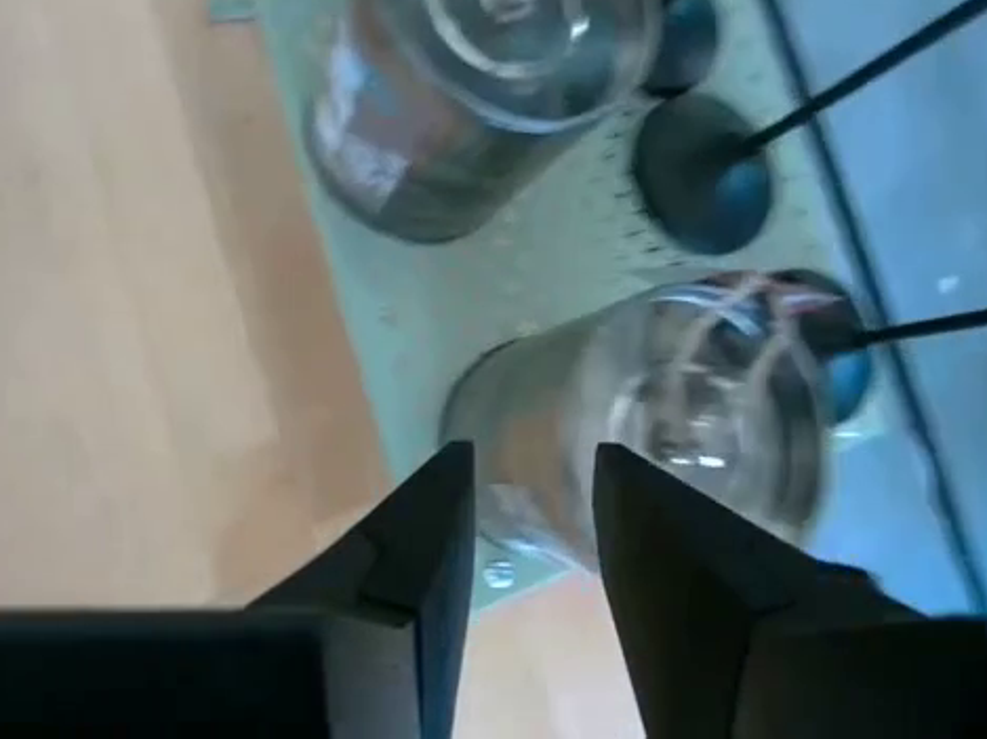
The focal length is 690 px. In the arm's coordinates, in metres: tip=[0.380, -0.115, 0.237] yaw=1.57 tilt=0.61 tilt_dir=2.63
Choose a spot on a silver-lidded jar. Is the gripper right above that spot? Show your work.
Silver-lidded jar: pixel (476, 66)
Spot straight below the gripper: (335, 471)
Error right in the picture ~ 0.000 m
Error up in the picture ~ 0.092 m
Picture right, in the arm's axes = (cos(yaw), sin(yaw)) = (cos(1.57), sin(1.57)) = (0.001, 1.000)
Picture up, in the arm's axes = (-sin(yaw), cos(yaw)) = (-1.000, 0.001)
Move = error right * picture right + error up * picture up = 0.000 * (0.001, 1.000) + 0.092 * (-1.000, 0.001) = (-0.092, 0.000) m
New position = tip + move = (0.380, -0.115) + (-0.092, 0.000) = (0.288, -0.115) m
Length of the move = sqrt((-0.092)**2 + 0.000**2) = 0.092 m
Lined up (within 0.02 m)? 0.092 >= 0.02, so no
